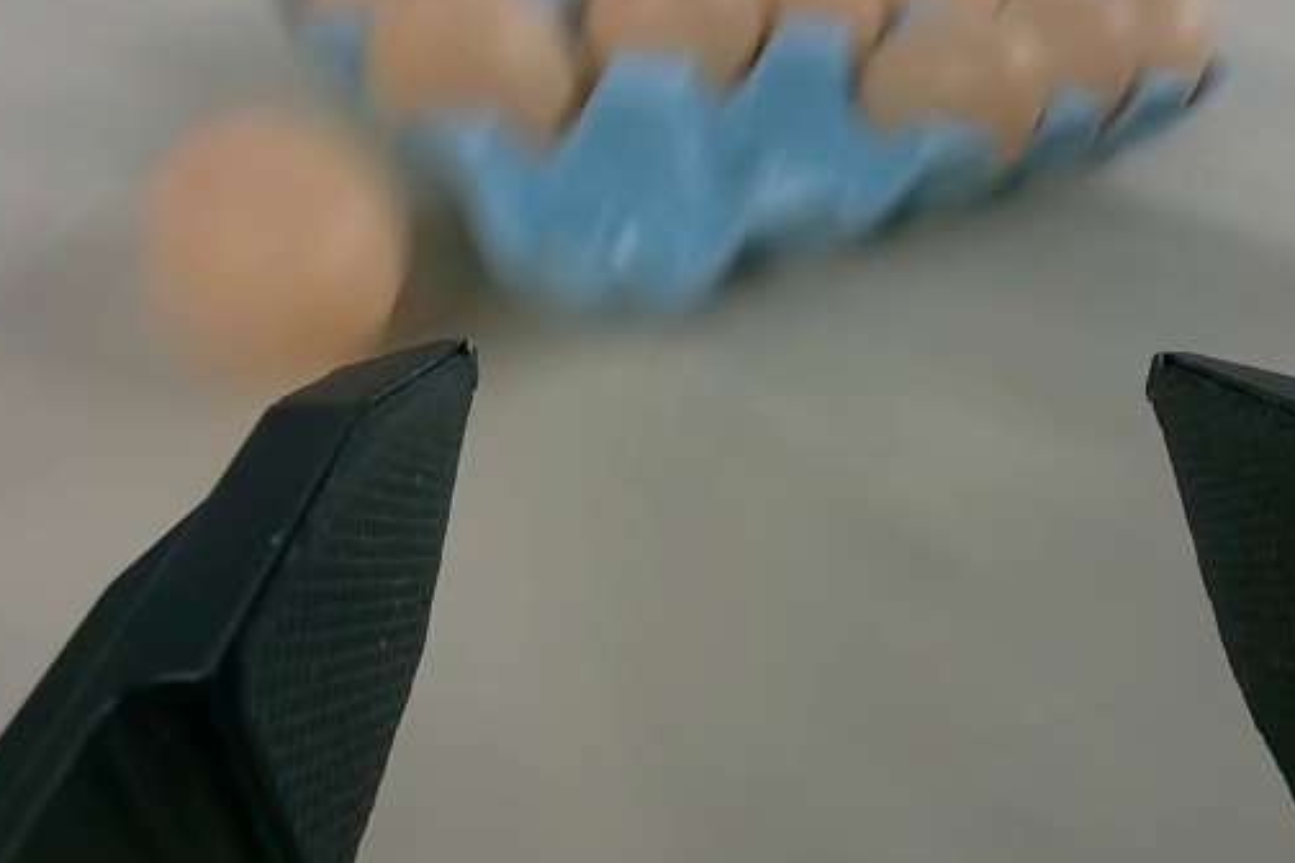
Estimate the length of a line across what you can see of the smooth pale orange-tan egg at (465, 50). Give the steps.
True size ≈ 4.2 cm
Edges: (372, 34), (579, 70)
Apparent size = √((579 − 372)² + (70 − 34)²) = 210 px
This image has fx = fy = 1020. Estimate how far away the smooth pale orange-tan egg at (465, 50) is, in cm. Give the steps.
Distance from the camera = focal length × true size / apparent size = 1020 × 4.2 / 210 = 20.4 cm
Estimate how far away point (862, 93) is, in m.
0.234
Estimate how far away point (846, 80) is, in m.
0.235
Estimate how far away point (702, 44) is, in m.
0.227
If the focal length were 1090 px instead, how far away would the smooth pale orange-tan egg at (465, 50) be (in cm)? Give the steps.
Distance from the camera = focal length × true size / apparent size = 1090 × 4.2 / 210 = 21.8 cm
